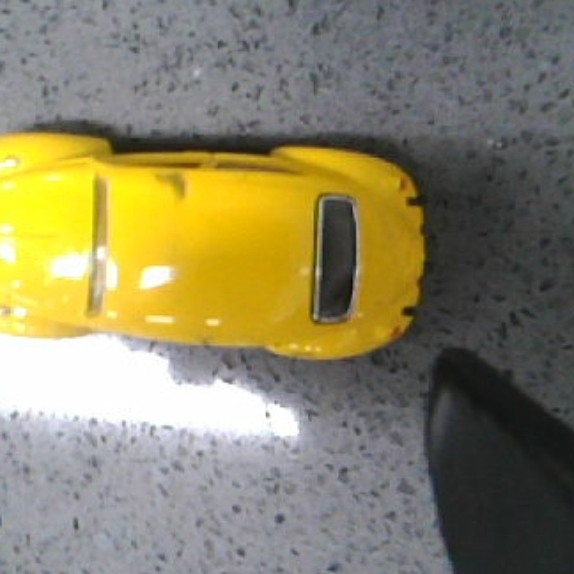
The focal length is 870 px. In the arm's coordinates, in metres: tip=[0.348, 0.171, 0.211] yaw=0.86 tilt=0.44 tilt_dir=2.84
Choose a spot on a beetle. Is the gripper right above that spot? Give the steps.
Beetle: at (195, 268)
Where the gripper would land: (279, 353)
Error right in the picture: about -0.016 m
Error up in the picture: about 0.018 m
Picture right, in the arm's axes = (cos(yaw), sin(yaw)) = (cos(0.86), sin(0.86)) = (0.652, 0.758)
Picture up, in the arm's axes = (-sin(yaw), cos(yaw)) = (-0.758, 0.652)
Move = error right * picture right + error up * picture up = -0.016 * (0.652, 0.758) + 0.018 * (-0.758, 0.652) = (-0.024, 0.000) m
Goal = tip + move = (0.348, 0.171) + (-0.024, 0.000) = (0.324, 0.171) m
Distance to move = sqrt((-0.024)^2 + 0.000^2) = 0.024 m
Lined up (within 0.02 m)? 0.024 >= 0.02, so no
